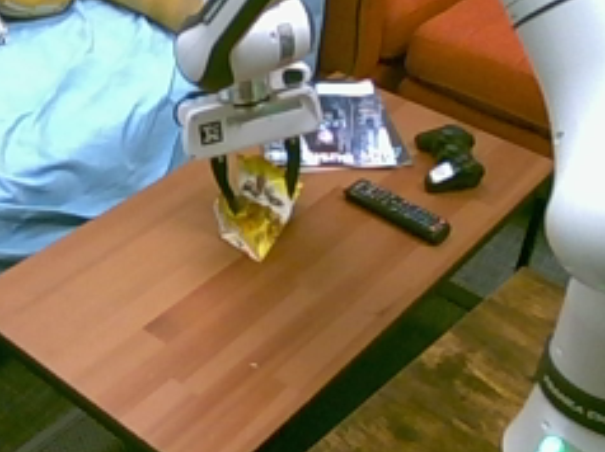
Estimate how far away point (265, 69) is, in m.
1.247
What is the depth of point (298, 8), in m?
1.247
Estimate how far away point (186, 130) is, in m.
1.379
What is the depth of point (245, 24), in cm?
113.2
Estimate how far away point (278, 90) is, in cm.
136.6
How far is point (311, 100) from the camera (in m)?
1.396
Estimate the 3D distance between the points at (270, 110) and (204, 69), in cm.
21.2
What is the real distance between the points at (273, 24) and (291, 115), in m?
0.203
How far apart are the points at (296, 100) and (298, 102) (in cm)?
0.6
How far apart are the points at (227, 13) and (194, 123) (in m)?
0.254
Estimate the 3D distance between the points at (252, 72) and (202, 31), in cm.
8.7
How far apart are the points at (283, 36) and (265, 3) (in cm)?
14.0
